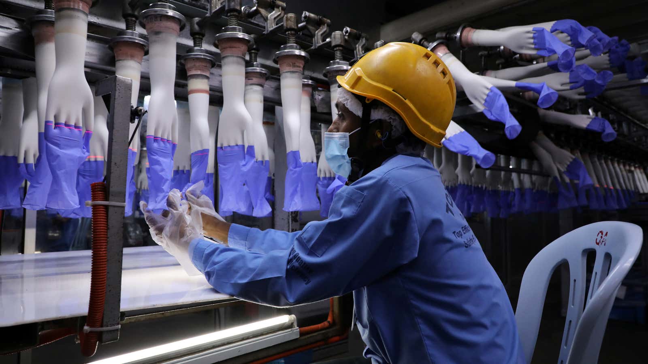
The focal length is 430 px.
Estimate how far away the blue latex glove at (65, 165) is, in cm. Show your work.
Edges: (69, 124), (55, 210)
Actual span ~ 25.6 cm
Apparent span = sqrt((69 - 55)**2 + (210 - 124)**2) = 87 px
Distance = focal length * actual span / apparent span = 430 * 25.6 / 87 = 126.5 cm
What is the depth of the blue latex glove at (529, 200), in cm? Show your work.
Edges: (529, 188), (528, 213)
Actual span ~ 21.1 cm
Apparent span = sqrt((529 - 528)**2 + (213 - 188)**2) = 25 px
Distance = focal length * actual span / apparent span = 430 * 21.1 / 25 = 362.9 cm
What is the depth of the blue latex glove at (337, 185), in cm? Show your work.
Edges: (342, 176), (329, 193)
Actual span ~ 10.4 cm
Apparent span = sqrt((342 - 329)**2 + (193 - 176)**2) = 21 px
Distance = focal length * actual span / apparent span = 430 * 10.4 / 21 = 213.0 cm
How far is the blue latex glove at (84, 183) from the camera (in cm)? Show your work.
Edges: (89, 155), (78, 217)
Actual span ~ 21.8 cm
Apparent span = sqrt((89 - 78)**2 + (217 - 155)**2) = 63 px
Distance = focal length * actual span / apparent span = 430 * 21.8 / 63 = 148.8 cm
